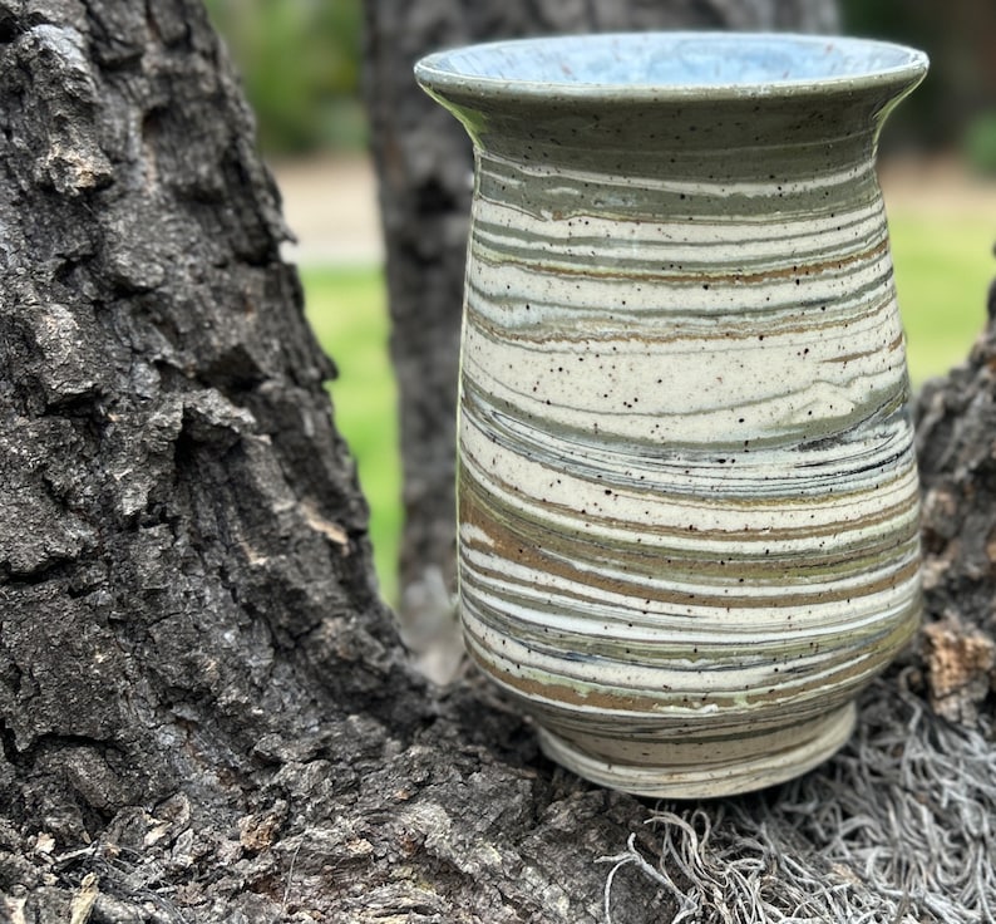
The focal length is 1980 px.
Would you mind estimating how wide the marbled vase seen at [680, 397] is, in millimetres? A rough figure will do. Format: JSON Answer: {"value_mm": 102}
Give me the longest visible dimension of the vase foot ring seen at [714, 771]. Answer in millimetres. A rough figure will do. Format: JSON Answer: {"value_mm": 75}
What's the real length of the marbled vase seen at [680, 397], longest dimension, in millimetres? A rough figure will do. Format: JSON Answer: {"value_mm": 173}
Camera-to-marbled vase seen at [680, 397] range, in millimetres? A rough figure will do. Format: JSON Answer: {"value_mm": 442}
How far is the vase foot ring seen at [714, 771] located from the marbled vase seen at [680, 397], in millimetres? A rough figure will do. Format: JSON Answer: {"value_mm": 103}
